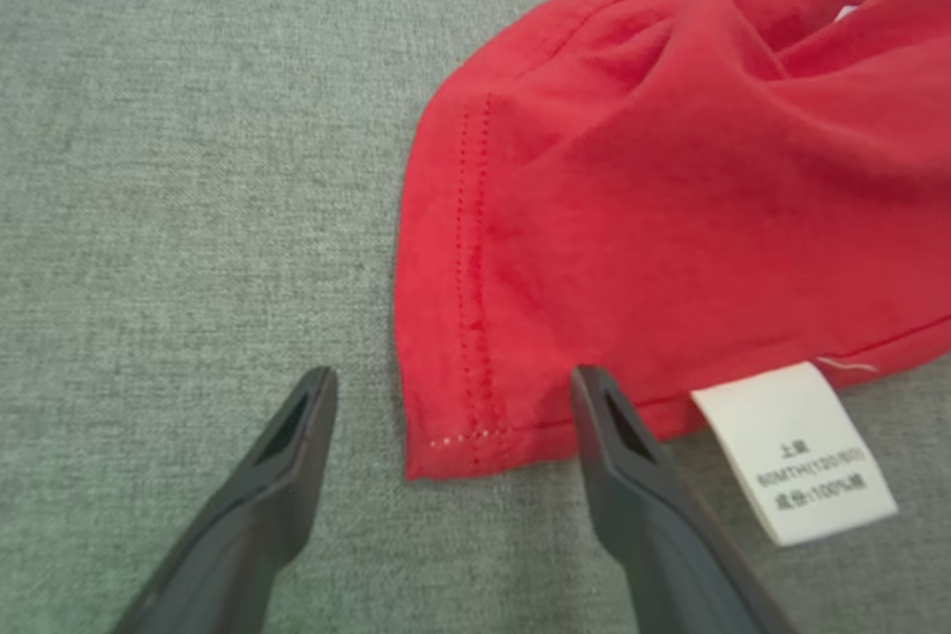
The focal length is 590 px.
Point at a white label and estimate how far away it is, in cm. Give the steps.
Position in the image: (796, 449)
Endpoints: (755, 377), (839, 531)
Size in pixels = sqrt((839 - 755)^2 + (531 - 377)^2) = 175 px
Real size ≈ 3.0 cm
Distance from the camera = focal length * real size / size in pixels = 590 * 3.0 / 175 = 10.1 cm
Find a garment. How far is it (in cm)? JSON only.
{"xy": [833, 141], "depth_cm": 12.3}
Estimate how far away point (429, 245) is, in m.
0.117
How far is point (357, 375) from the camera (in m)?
0.105
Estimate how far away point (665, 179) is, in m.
0.119
